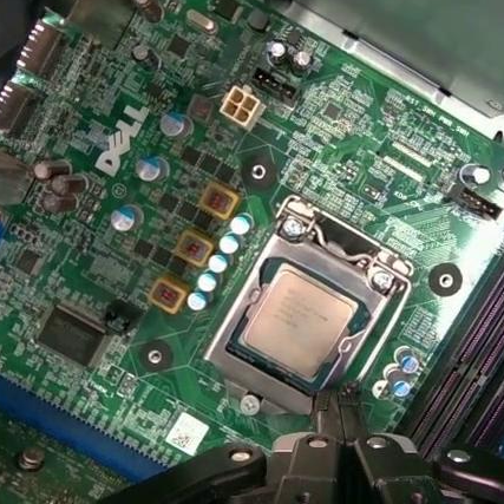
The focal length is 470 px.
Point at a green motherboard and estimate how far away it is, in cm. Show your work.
Location: (345, 141)
Opposite edges: (114, 438), (333, 47)
Size in pixels = √((333 − 114)² + (438 − 47)²) = 448 px
Real size ≈ 15.9 cm
Distance = focal length × real size / size in pixels = 470 × 15.9 / 448 = 16.7 cm
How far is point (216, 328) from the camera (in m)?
0.164
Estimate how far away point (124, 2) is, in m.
0.150
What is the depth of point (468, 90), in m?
0.155
